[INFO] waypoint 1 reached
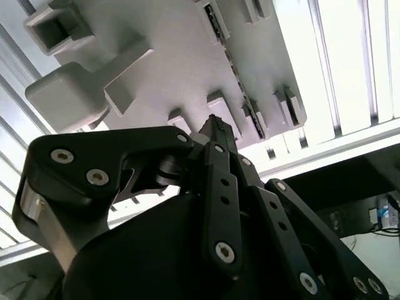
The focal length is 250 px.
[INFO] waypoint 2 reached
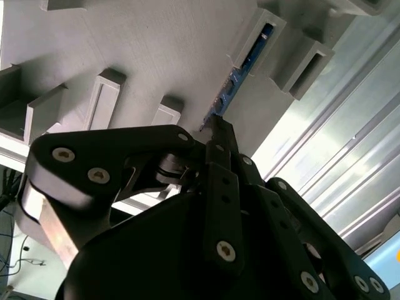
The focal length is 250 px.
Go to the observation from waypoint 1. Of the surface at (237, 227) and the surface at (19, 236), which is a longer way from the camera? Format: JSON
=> {"value": "surface at (19, 236)"}
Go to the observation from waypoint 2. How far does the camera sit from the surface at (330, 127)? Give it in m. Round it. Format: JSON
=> {"value_m": 0.20}
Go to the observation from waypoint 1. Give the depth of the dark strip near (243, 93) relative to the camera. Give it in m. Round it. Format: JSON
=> {"value_m": 0.25}
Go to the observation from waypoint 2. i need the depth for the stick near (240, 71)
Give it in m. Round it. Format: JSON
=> {"value_m": 0.16}
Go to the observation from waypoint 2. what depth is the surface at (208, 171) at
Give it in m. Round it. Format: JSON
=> {"value_m": 0.10}
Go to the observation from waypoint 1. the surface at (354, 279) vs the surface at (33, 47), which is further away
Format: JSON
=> {"value": "surface at (33, 47)"}
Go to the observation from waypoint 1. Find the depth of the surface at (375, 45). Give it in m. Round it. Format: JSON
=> {"value_m": 0.23}
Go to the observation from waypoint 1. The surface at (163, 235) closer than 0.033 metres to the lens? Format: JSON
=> {"value": false}
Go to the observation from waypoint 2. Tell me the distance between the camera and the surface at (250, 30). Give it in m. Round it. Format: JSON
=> {"value_m": 0.15}
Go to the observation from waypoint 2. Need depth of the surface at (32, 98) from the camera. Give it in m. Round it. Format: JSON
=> {"value_m": 0.19}
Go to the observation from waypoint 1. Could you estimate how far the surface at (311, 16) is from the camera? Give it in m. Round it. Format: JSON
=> {"value_m": 0.22}
